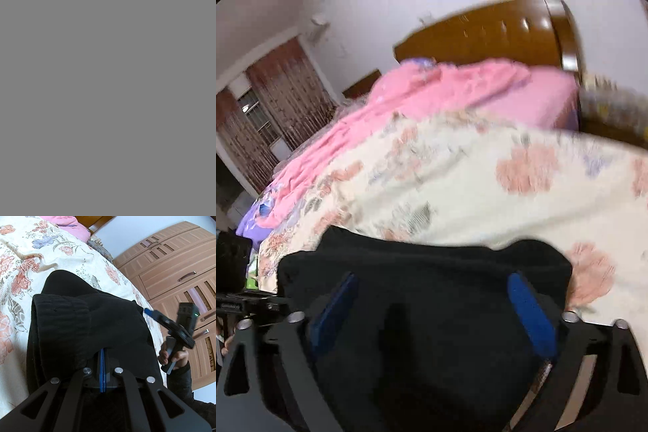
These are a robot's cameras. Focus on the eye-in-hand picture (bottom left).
Tell me if the point at 86,271 is nearer to the camera than 14 cm. Write 1 for yes and 0 for no.
0
Check if the point at 88,247 is closer to camera than the point at 149,293. Write 1 for yes and 0 for no.
1
Where along the depth axis is the point at 19,302, counting from the camera (cm)?
10.0 cm.
So which is further, the point at 14,341 or the point at 137,266?
The point at 137,266.
